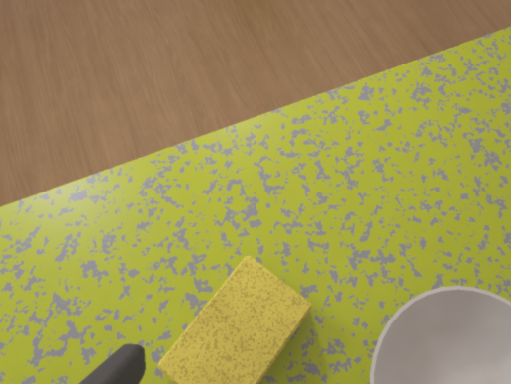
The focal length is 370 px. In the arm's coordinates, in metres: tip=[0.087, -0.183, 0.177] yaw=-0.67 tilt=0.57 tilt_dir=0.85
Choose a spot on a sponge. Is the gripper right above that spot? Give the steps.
Sponge: pixel (235, 339)
Spot straight below the gripper: (299, 349)
Offset right in the image ≈ -0.053 m
Offset up in the image ≈ 0.007 m
Image right, in the arm's axes = (cos(yaw), sin(yaw)) = (cos(-0.67), sin(-0.67)) = (0.784, -0.621)
Image up, in the arm's axes = (-sin(yaw), cos(yaw)) = (0.621, 0.784)
Move = offset right × image right + offset up × image up = -0.053 × (0.784, -0.621) + 0.007 × (0.621, 0.784) = (-0.037, 0.038) m
Goal = tip + move = (0.087, -0.183) + (-0.037, 0.038) = (0.050, -0.145) m
Length of the move = √((-0.037)² + 0.038²) = 0.053 m
Lined up (within 0.02 m)? 0.053 ≥ 0.02, so no
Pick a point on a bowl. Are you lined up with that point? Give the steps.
Bowl: pixel (458, 363)
Spot straight below the gripper: (299, 349)
Offset right in the image ≈ 0.137 m
Offset up in the image ≈ -0.009 m
Image right, in the arm's axes = (cos(yaw), sin(yaw)) = (cos(-0.67), sin(-0.67)) = (0.784, -0.621)
Image up, in the arm's axes = (-sin(yaw), cos(yaw)) = (0.621, 0.784)
Move = offset right × image right + offset up × image up = 0.137 × (0.784, -0.621) + (-0.009) × (0.621, 0.784) = (0.102, -0.092) m
Goal = tip + move = (0.087, -0.183) + (0.102, -0.092) = (0.189, -0.275) m
Length of the move = √(0.102² + (-0.092)²) = 0.137 m
Lined up (within 0.02 m)? 0.137 ≥ 0.02, so no
